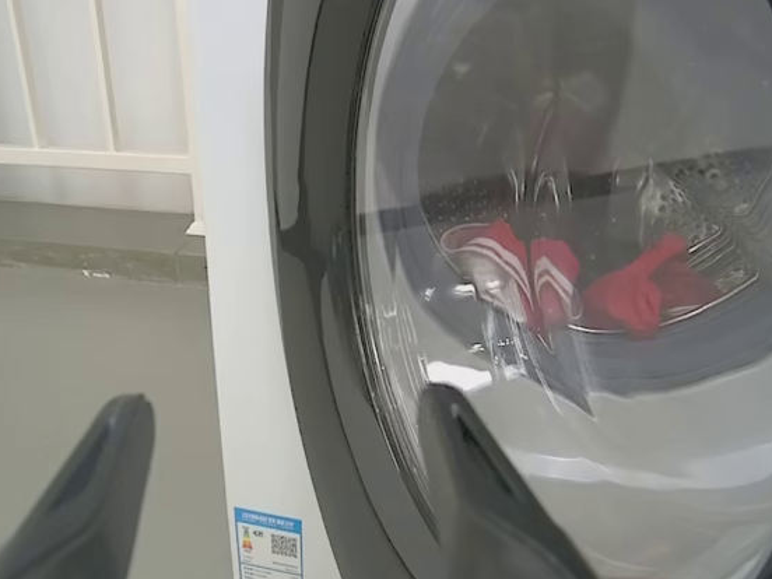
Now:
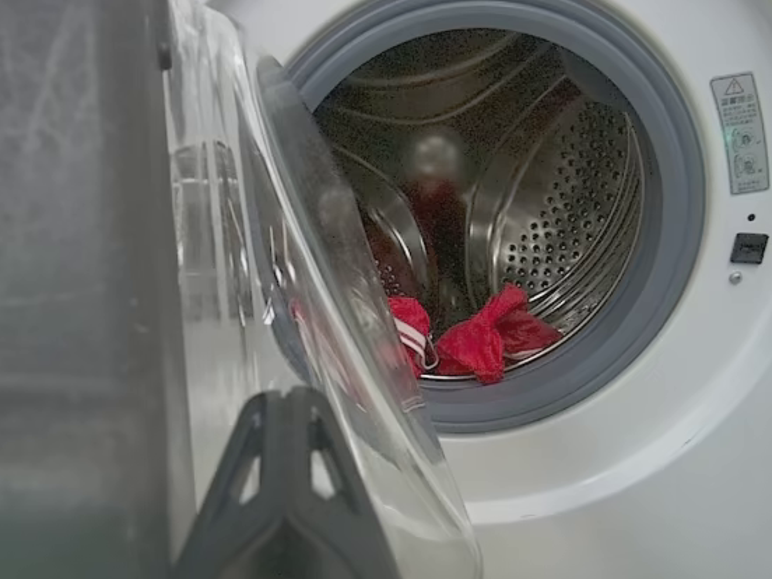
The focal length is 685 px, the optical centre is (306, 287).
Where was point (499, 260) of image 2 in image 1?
[647, 210]
